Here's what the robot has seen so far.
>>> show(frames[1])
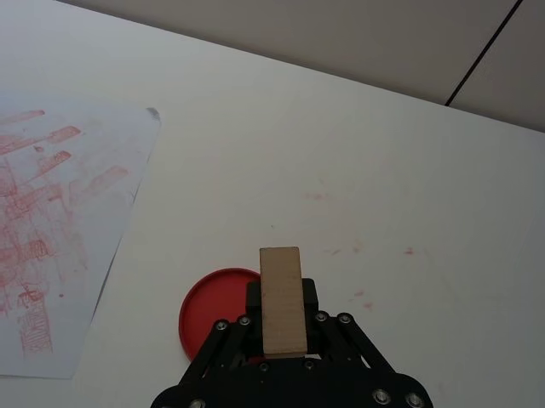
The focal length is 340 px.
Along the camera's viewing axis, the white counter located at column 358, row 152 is 12.1 inches out.
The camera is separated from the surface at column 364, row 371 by 4.2 inches.
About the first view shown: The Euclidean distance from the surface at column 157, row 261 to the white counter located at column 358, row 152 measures 7.8 inches.
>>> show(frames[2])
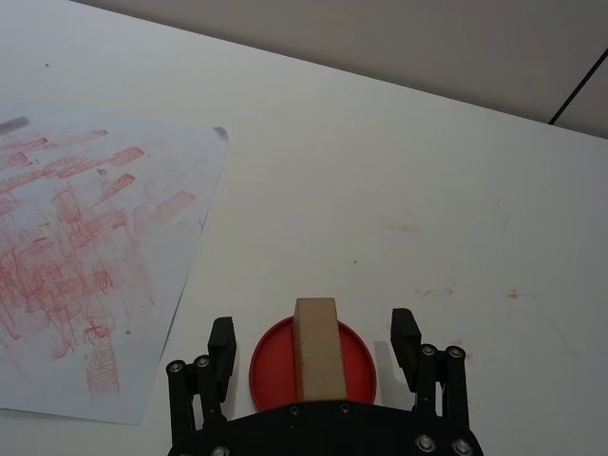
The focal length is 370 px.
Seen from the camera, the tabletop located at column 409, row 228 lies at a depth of 10.3 inches.
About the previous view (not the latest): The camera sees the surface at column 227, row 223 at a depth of 9.3 inches.
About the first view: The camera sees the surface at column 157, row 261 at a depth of 8.2 inches.
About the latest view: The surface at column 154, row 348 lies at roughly 7.4 inches from the camera.
